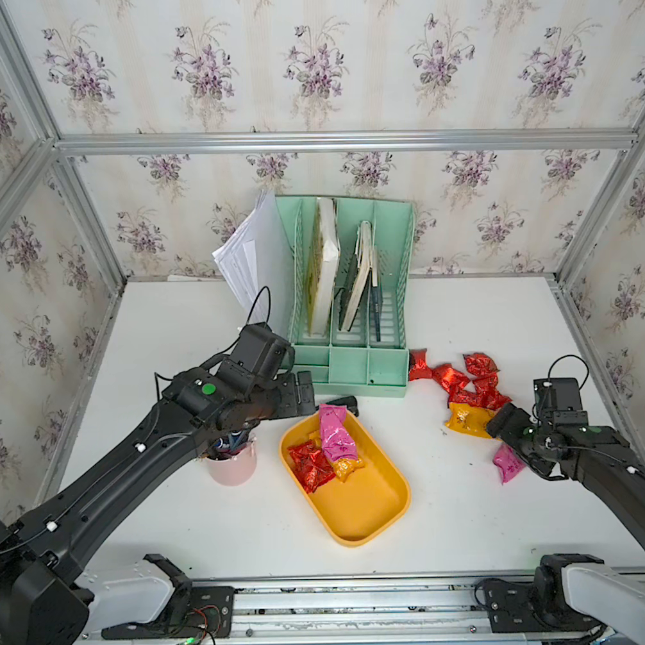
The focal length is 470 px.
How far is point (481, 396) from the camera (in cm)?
96.7
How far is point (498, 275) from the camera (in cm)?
128.1
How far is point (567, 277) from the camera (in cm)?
125.7
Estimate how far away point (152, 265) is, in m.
1.24
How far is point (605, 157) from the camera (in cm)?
102.6
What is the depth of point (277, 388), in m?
0.69
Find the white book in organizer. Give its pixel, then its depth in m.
(326, 247), 0.909 m
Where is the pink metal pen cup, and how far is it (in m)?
(232, 468), 0.883 m
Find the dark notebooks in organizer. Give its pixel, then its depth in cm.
(361, 275), 97.8 cm
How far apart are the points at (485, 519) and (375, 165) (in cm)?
75.9
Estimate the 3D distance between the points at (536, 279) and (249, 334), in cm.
94.8
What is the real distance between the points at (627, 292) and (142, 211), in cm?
113.3
